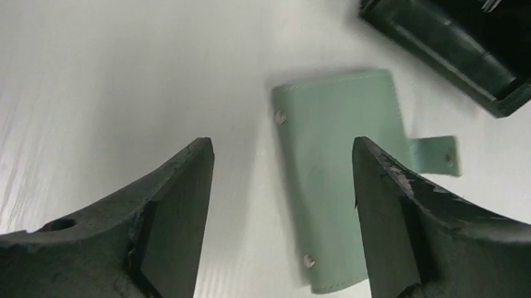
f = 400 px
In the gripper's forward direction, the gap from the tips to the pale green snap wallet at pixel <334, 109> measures 40 millimeters.
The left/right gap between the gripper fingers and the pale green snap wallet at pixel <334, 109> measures 25 millimeters right.
